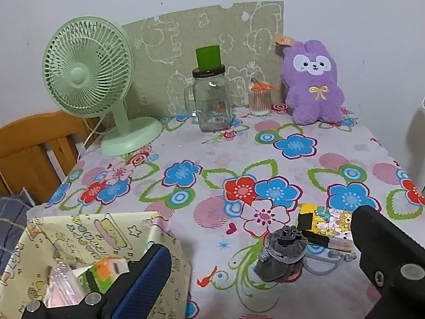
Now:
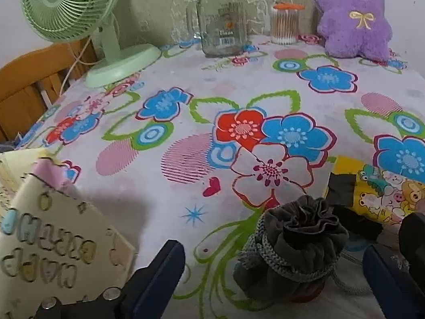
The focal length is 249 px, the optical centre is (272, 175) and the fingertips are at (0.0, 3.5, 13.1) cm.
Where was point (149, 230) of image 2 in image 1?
[197, 256]
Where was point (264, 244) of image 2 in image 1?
[269, 248]
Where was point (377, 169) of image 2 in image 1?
[327, 208]
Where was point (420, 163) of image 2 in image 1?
[358, 199]
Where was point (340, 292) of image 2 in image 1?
[312, 274]
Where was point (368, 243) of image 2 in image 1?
[323, 248]
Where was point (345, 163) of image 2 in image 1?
[307, 207]
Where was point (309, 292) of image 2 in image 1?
[295, 275]
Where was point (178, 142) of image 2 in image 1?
[201, 202]
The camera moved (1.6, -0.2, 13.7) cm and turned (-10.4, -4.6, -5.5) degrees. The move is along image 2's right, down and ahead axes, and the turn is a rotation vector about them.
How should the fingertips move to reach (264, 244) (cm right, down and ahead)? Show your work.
Match in image 1: (269, 248)
Lens distortion: too large to triangulate
Depth by eye ≈ 10.4 cm
Right of the camera = (x − centre x) × depth / focal length = (264 − 272) × 10.4 / 249 = -0.3 cm
Down from the camera = (y − centre y) × depth / focal length = (244 − 175) × 10.4 / 249 = 2.9 cm
From the fingertips = (right, down, depth) − fingertips = (-0.3, 2.9, 10.4) − (0.0, 3.5, 13.1) = (-0.3, -0.6, -2.7) cm
Between the fingers? maybe
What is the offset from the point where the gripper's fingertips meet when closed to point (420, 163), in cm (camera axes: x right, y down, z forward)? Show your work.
Match in image 1: (358, 199)
Lens distortion: too large to triangulate
Depth by eye ≈ 20.3 cm
Right of the camera ≈ 13.8 cm
Down from the camera ≈ -1.2 cm
From the fingertips = (right, down, depth) − fingertips = (13.8, -1.2, 20.3) − (0.0, 3.5, 13.1) = (13.8, -4.7, 7.2) cm
Between the fingers? no
